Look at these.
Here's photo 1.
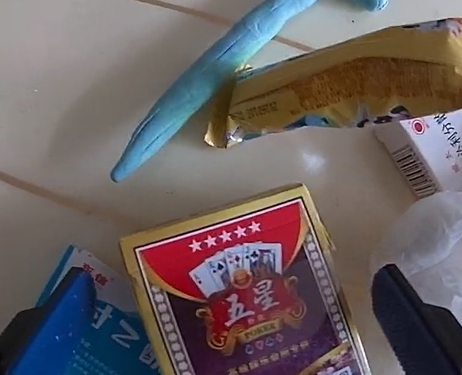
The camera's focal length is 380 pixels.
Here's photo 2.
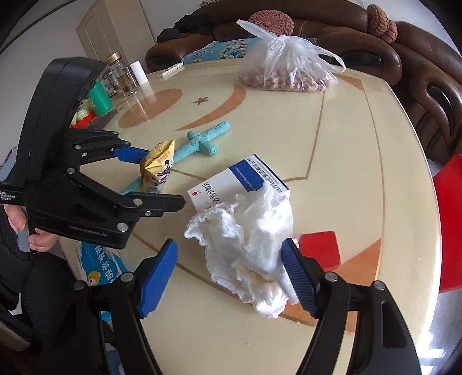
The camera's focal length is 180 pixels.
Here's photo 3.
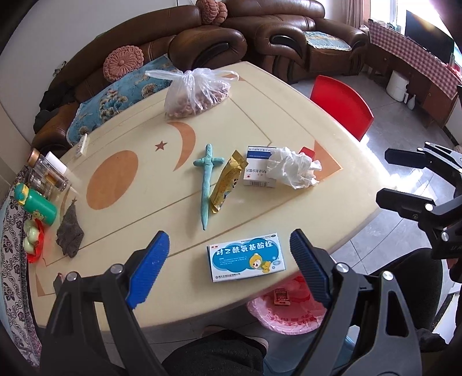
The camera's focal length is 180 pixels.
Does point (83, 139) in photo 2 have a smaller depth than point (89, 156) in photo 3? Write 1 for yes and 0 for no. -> 1
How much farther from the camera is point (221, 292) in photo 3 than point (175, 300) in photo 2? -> 112 millimeters
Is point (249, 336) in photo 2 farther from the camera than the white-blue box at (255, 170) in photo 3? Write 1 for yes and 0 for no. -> 0
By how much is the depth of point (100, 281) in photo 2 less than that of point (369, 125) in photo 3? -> 281 millimeters
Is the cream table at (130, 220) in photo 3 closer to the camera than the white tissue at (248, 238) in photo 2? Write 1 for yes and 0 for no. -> 0
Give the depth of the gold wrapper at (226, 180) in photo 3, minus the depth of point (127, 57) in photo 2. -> -1383 millimeters
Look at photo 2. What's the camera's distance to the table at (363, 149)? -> 198 millimeters
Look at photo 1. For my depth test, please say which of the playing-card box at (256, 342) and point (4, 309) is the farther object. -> Point (4, 309)
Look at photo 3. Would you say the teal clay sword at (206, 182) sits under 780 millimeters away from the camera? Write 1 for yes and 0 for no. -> 1
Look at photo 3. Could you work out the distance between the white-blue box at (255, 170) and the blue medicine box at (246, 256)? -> 158 millimeters
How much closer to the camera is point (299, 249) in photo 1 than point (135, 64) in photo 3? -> 905 millimeters
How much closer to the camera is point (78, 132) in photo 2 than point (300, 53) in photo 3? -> 942 millimeters
